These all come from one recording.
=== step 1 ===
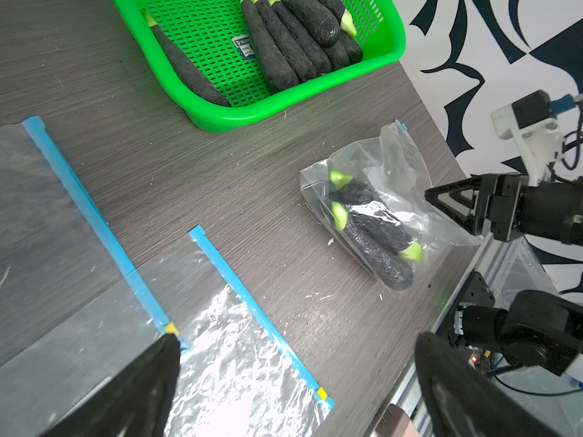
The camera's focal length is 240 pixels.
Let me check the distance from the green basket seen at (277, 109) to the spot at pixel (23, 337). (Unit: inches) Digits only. 11.4
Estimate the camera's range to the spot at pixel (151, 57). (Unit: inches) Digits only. 7.7
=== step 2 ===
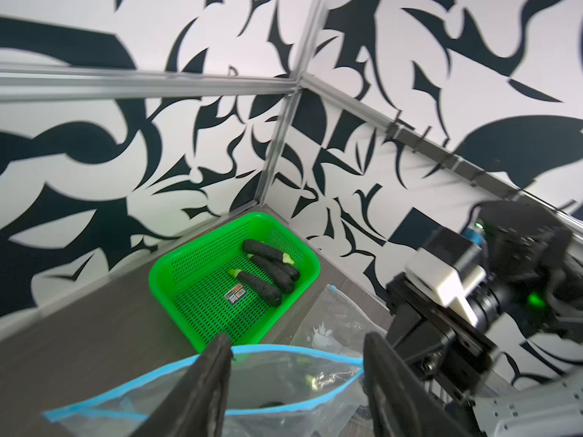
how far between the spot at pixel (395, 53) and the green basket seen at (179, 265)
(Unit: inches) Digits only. 27.2
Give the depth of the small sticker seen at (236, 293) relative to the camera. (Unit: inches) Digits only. 24.4
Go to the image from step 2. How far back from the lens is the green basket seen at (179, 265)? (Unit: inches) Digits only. 21.5
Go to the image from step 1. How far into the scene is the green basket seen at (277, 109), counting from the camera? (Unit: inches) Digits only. 9.8
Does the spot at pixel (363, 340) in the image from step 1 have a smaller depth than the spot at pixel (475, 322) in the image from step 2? No
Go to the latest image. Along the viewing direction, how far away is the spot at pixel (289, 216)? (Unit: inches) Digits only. 36.8
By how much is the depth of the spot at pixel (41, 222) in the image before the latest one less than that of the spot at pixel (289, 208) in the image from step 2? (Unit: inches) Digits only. 27.6
